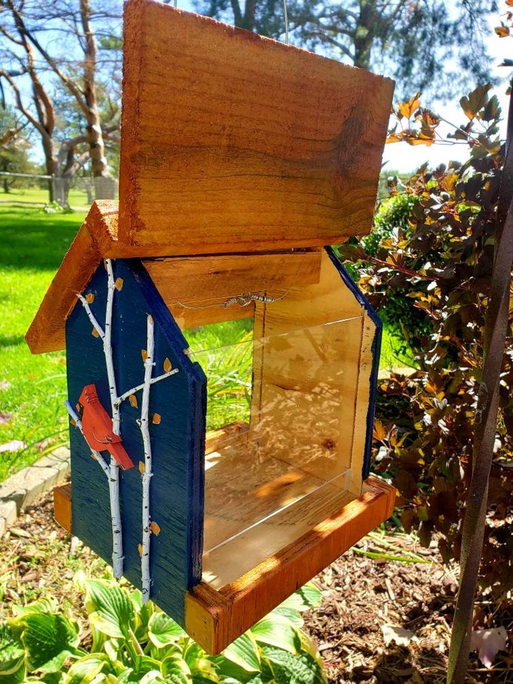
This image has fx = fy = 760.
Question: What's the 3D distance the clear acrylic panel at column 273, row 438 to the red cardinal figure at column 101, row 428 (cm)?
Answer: The vector from the clear acrylic panel at column 273, row 438 to the red cardinal figure at column 101, row 428 has a length of 22.7 cm.

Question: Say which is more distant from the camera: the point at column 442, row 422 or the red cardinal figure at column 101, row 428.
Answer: Of the point at column 442, row 422 and the red cardinal figure at column 101, row 428, the more distant from the viewpoint is the point at column 442, row 422.

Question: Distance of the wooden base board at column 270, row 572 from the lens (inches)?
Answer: The wooden base board at column 270, row 572 lies at roughly 20.3 in from the camera.

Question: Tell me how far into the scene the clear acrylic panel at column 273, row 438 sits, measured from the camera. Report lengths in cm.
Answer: The z-distance from the camera to the clear acrylic panel at column 273, row 438 is 70.2 cm.

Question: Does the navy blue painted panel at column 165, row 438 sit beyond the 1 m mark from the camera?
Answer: no

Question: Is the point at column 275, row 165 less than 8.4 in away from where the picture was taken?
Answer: no

